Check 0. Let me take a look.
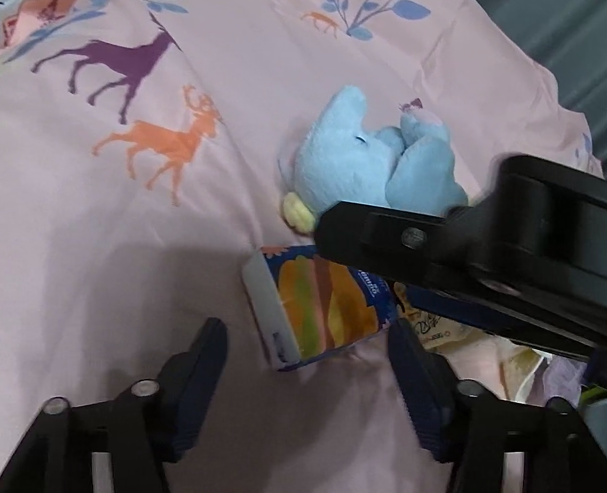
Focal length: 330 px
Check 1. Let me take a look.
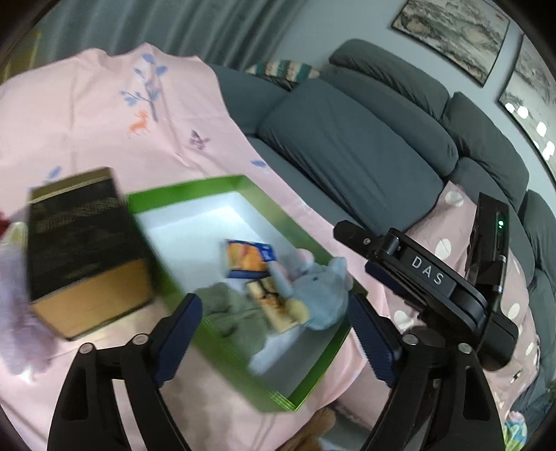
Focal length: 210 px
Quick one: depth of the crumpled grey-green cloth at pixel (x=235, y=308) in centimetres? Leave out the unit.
22
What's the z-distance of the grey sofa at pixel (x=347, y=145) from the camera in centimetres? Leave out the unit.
62
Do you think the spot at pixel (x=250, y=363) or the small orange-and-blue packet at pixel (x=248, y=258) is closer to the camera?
spot at pixel (x=250, y=363)
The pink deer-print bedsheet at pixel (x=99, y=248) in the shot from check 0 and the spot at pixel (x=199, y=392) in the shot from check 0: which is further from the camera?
pink deer-print bedsheet at pixel (x=99, y=248) in the shot from check 0
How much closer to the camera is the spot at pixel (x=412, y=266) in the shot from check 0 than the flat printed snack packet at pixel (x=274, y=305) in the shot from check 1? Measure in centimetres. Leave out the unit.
17
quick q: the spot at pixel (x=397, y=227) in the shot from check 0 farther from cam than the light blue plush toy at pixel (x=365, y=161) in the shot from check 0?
No
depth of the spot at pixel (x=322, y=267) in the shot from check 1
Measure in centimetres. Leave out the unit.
25
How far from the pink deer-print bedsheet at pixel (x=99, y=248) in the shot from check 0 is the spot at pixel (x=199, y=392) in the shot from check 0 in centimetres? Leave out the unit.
8
